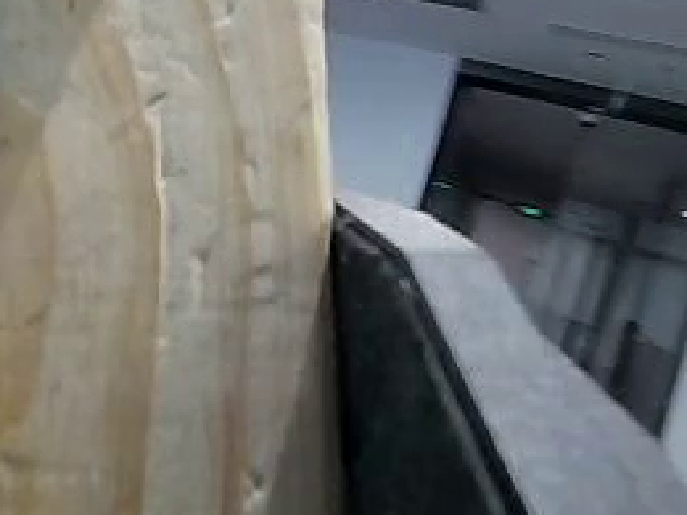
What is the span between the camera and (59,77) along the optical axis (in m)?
0.078

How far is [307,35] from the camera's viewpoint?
0.292 feet

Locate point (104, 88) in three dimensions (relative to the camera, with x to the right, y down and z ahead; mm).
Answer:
(-24, -17, 79)

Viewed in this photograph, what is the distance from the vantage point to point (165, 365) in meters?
0.078

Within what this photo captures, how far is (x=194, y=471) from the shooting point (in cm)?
7.8

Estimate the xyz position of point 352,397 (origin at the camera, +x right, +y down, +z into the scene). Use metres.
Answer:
(0.000, 0.013, 0.083)

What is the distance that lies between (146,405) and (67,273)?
0.015 meters

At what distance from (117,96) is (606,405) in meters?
0.051

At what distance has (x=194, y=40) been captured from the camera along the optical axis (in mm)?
82

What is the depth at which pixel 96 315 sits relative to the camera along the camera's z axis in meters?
0.076

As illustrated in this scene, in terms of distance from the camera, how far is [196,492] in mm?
77

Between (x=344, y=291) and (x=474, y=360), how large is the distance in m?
0.019

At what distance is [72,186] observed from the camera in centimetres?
7.7

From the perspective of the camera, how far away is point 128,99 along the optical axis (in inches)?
3.13

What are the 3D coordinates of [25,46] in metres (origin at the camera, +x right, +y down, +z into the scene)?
(-0.033, -0.022, 0.077)
